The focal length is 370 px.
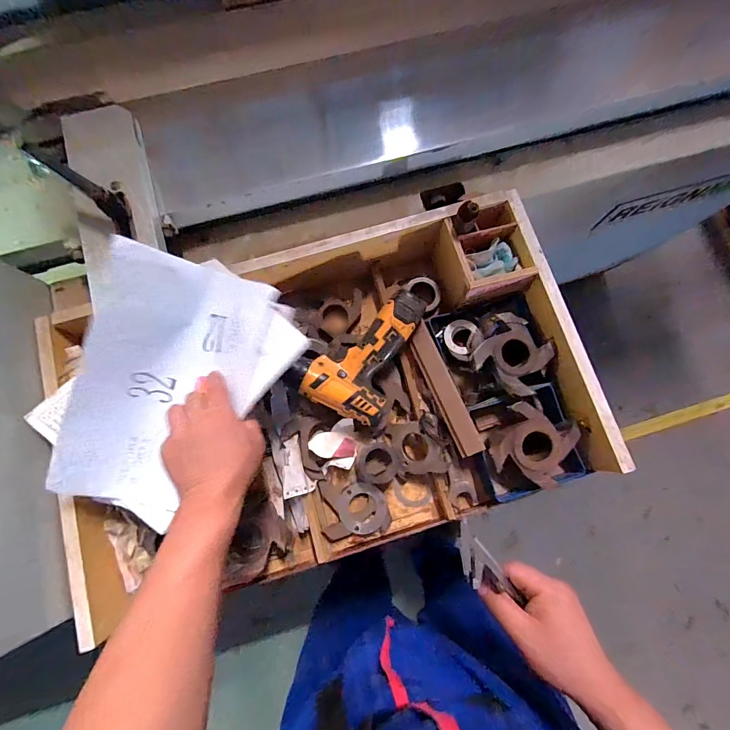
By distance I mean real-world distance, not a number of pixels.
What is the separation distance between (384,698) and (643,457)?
138.9cm

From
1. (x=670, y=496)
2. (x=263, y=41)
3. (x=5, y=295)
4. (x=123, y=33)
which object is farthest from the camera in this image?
(x=670, y=496)

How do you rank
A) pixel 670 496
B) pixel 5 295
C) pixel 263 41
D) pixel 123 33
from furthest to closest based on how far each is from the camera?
pixel 670 496 > pixel 263 41 > pixel 123 33 > pixel 5 295

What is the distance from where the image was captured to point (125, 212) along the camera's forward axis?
1.526ft

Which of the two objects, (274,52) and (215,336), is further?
(274,52)

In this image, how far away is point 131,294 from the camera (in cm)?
42.3

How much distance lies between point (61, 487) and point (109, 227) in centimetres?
31.4

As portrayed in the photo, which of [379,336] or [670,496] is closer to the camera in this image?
[379,336]

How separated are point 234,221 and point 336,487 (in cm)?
43.0

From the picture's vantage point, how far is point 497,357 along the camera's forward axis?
20.00 inches

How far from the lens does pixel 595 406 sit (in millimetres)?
473

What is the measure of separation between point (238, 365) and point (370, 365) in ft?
0.56

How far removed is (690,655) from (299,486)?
4.828 feet

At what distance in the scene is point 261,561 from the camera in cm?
47.4

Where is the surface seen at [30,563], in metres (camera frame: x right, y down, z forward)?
(-0.362, 0.215, 0.401)

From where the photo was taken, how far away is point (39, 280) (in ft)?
1.69

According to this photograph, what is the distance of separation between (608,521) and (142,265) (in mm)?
1491

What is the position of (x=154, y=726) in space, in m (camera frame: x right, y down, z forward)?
(-0.142, 0.245, 0.250)

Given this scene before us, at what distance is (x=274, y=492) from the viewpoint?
54.1 cm

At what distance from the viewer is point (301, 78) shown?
734 millimetres

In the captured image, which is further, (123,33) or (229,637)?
(229,637)

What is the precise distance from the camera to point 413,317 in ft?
1.67

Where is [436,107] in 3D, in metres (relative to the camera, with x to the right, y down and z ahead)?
(0.191, -0.689, 0.987)
